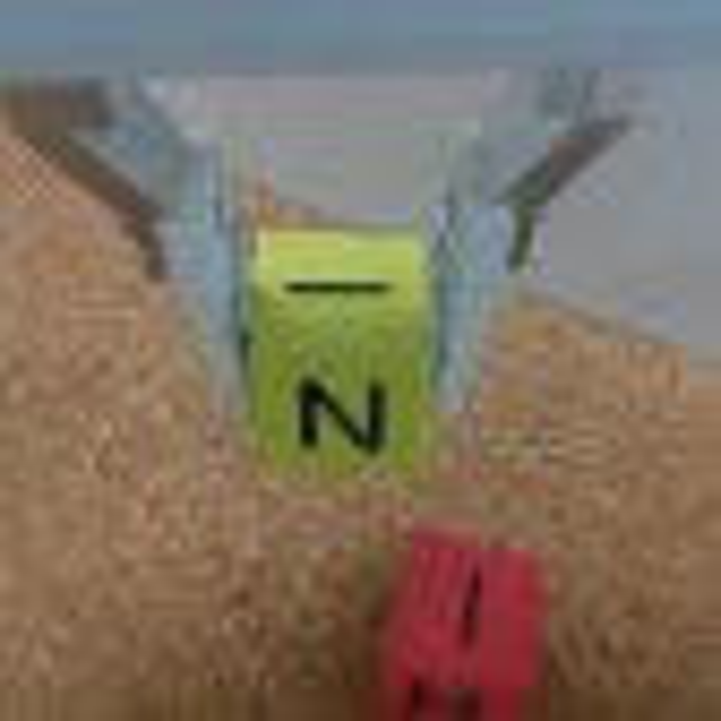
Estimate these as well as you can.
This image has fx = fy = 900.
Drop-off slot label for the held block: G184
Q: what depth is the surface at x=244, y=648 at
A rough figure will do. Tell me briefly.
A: Depth: 23 centimetres.
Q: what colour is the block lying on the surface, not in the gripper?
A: It's red.
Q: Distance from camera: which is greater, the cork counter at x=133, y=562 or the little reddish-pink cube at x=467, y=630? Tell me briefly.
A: The cork counter is further away.
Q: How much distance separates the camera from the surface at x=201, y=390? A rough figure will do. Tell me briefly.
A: About 28 centimetres from the camera.
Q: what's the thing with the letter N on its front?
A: a cube-shaped block
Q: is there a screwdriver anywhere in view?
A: No, there's no screwdriver in view.
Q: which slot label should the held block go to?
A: The held block should go to slot G184.
